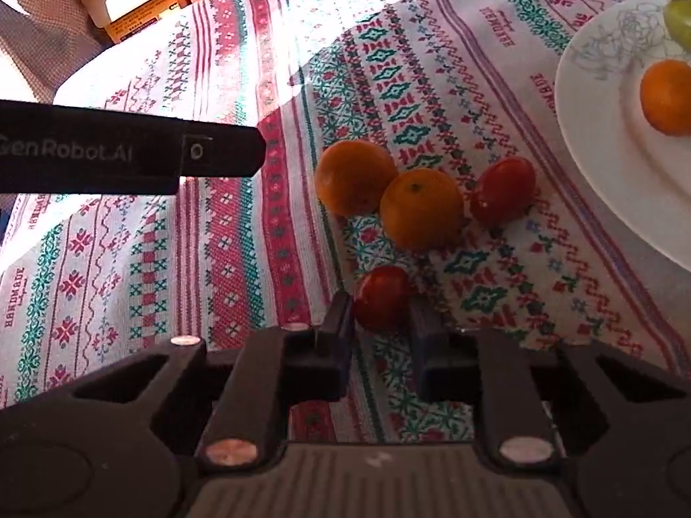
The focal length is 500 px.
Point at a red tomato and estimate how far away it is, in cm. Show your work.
Position in the image: (503, 189)
Edges: (476, 219), (532, 164)
Size in pixels = √((532 − 476)² + (219 − 164)²) = 78 px
True size ≈ 2.9 cm
Distance = focal length × true size ÷ size in pixels = 500 × 2.9 ÷ 78 = 18.6 cm
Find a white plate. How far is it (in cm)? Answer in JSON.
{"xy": [687, 220], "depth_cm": 15.2}
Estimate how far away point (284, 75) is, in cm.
28.2
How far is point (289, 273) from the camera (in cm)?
19.5
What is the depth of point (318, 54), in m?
0.288
